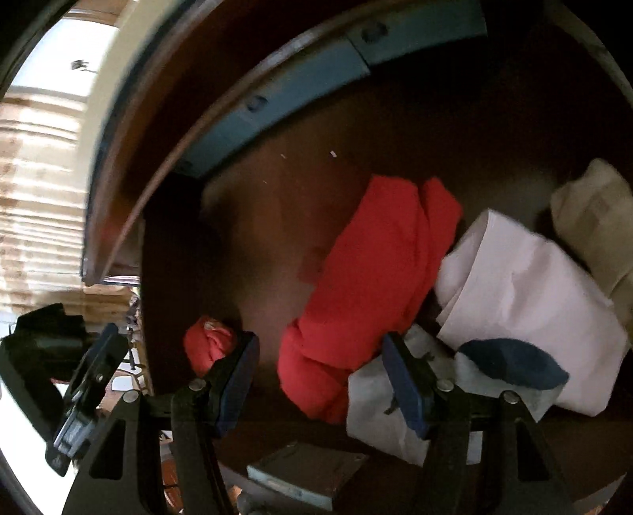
Input: Is point (211, 412) farther from the camera than point (283, 149), or is it the other way around?
Output: Point (283, 149).
Input: How much distance separates the camera from point (409, 107), in centimetres? A rough figure will do. Don't use digits.
Output: Fourteen centimetres.
Input: Depth of point (487, 189) from the viewer, in centimetres? A rough figure will do. Don't use digits.
Output: Eleven centimetres.
Input: closer one? point (211, 233) / point (181, 119)
Output: Point (181, 119).
Input: I'd like the distance from the camera to point (457, 449). Report lengths in centimetres. A rough figure will do. Don't use digits.
Output: Five centimetres.
Input: Please estimate how far point (181, 119) lies from point (211, 412). Report lengths in centimetres. A rough figure will do. Don't use digits.
Output: Fifteen centimetres.
